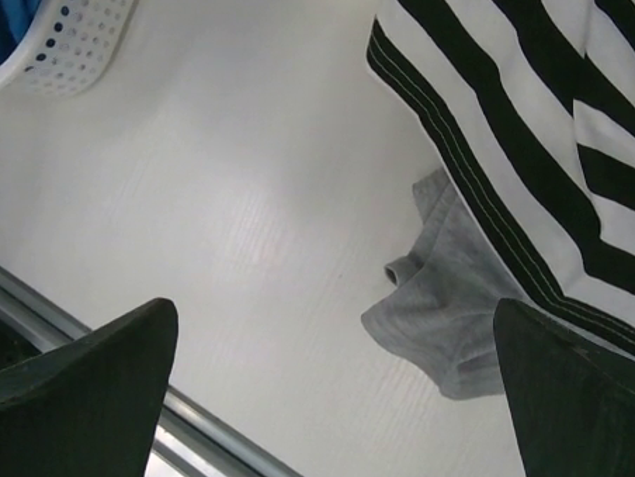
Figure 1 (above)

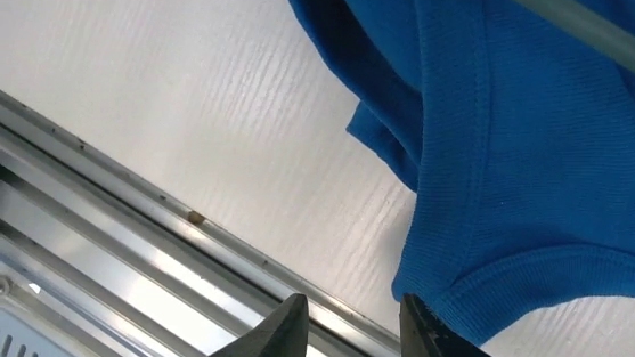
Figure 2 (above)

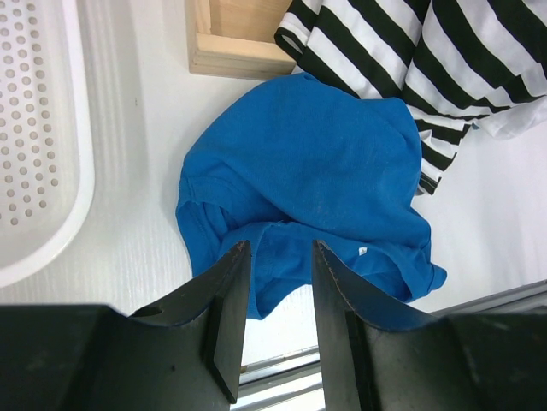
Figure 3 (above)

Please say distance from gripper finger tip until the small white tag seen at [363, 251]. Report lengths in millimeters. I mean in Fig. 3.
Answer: 244
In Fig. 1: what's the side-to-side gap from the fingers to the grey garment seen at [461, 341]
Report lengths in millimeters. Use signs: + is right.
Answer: 67
